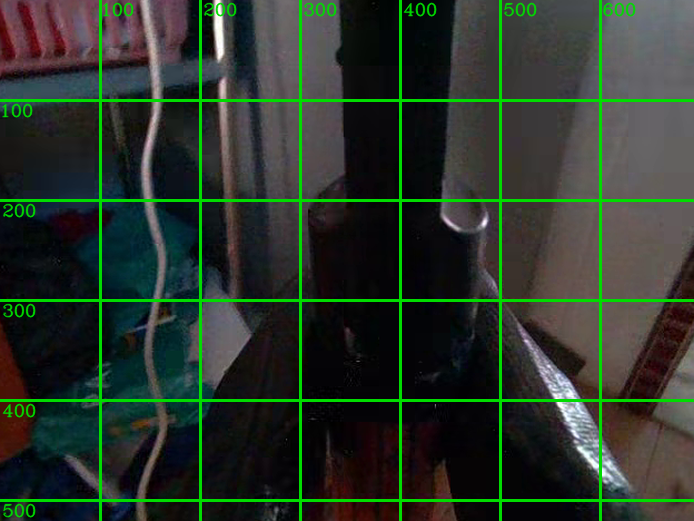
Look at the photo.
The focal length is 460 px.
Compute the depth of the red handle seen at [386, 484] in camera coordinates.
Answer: Looking through the camera, the red handle seen at [386, 484] is about 2.7 inches away.
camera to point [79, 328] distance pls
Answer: The distance from the camera to point [79, 328] is 20.5 inches.
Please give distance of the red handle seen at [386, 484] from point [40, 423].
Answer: The estimated distance from point [40, 423] to the red handle seen at [386, 484] is 22.1 inches.
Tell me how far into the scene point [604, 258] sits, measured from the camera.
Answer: The estimated depth of point [604, 258] from the camera is 40.3 inches.
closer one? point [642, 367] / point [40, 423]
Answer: Between point [642, 367] and point [40, 423], the one more in the foreground is point [40, 423].
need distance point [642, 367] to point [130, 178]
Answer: The estimated distance from point [130, 178] to point [642, 367] is 46.3 inches.
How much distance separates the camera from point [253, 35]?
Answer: In camera coordinates, point [253, 35] has a depth of 21.2 inches.
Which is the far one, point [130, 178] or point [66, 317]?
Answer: Between point [130, 178] and point [66, 317], the greater distance from the camera belongs to point [130, 178].
